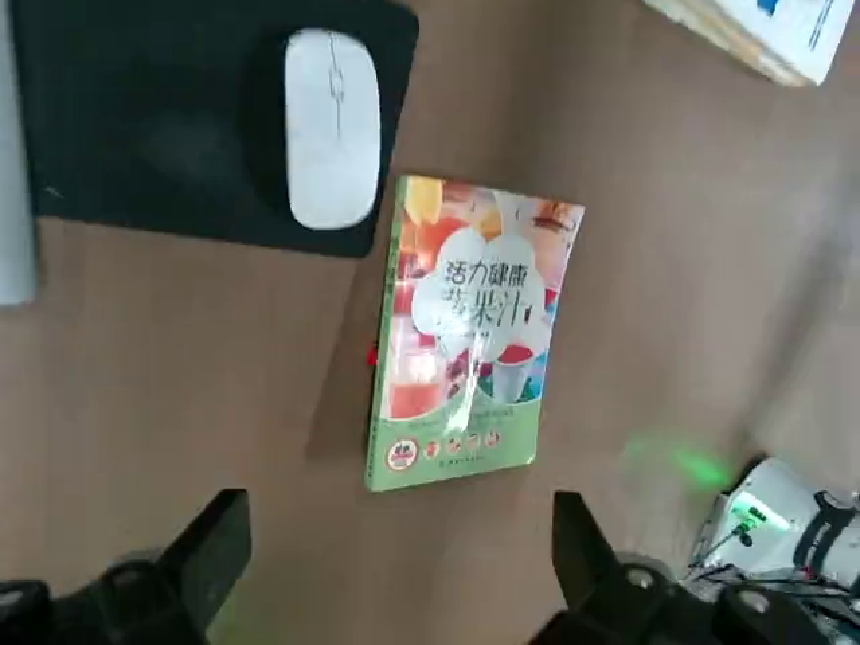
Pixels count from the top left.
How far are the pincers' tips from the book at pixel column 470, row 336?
Roughly 278 millimetres
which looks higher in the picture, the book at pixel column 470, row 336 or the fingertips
The book at pixel column 470, row 336
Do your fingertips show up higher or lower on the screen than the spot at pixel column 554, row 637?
Higher
